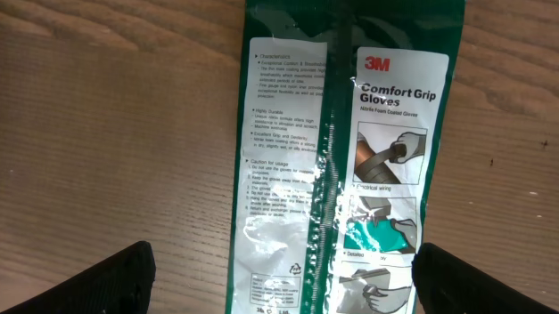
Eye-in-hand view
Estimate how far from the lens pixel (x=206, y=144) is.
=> 204 millimeters
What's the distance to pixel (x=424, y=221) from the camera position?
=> 208 millimeters
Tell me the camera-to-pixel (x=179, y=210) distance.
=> 210 millimeters
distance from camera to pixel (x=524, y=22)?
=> 191 millimeters
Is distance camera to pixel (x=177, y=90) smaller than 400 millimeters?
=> Yes
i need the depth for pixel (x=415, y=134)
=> 187 millimeters
